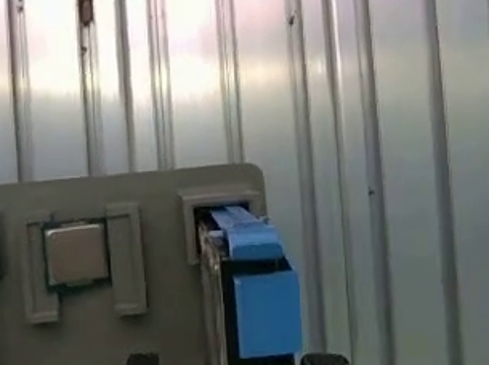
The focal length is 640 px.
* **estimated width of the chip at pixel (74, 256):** 3 cm.
